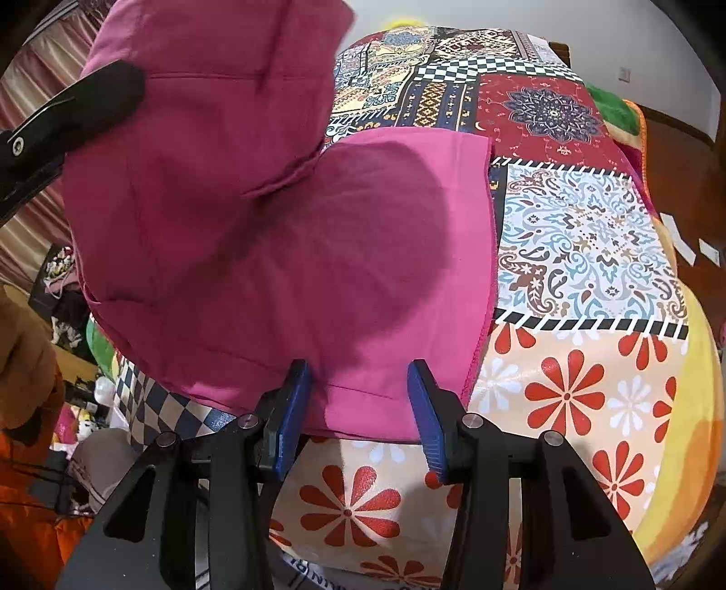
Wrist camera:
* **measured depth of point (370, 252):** 15 centimeters.
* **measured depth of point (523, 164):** 19 centimeters.
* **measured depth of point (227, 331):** 12 centimeters.
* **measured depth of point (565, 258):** 13 centimeters.
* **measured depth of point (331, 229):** 15 centimeters.
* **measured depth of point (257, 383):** 11 centimeters.
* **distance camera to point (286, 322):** 13 centimeters.
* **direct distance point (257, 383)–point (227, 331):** 3 centimeters.
